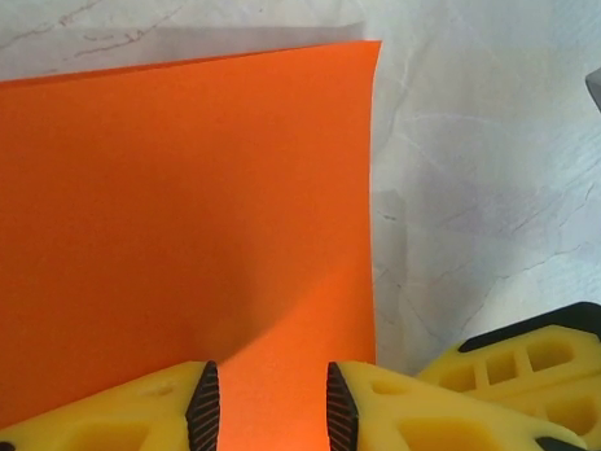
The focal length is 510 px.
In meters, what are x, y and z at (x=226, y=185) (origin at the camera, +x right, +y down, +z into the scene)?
(-0.013, -0.007, 0.087)

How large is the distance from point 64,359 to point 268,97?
54 mm

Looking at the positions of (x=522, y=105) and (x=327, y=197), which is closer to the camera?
(x=327, y=197)

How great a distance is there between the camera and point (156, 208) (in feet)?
0.257

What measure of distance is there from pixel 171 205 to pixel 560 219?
195mm

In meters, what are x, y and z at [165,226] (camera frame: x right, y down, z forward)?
(-0.022, 0.000, 0.080)

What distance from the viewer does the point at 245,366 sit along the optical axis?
3.98 inches

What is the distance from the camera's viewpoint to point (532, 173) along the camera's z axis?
0.628 feet

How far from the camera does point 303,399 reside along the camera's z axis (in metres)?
0.117

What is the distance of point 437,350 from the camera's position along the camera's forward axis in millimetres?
163

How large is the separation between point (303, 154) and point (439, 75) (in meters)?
0.055

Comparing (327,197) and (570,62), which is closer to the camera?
(327,197)

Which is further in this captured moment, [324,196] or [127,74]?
[324,196]

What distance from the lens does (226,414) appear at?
10.1cm

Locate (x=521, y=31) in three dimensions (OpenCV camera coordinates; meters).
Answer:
(0.070, -0.062, 0.162)

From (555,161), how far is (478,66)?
79 mm

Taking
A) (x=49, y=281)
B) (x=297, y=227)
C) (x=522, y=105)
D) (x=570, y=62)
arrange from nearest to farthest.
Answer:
(x=49, y=281) < (x=297, y=227) < (x=522, y=105) < (x=570, y=62)

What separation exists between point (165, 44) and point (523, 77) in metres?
0.136

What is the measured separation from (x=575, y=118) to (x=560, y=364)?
0.406 feet

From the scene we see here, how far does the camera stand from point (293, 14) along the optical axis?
0.304 ft

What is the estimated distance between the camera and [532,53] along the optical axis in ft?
0.565

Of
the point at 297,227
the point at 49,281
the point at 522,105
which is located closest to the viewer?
the point at 49,281

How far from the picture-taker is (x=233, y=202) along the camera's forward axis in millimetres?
89
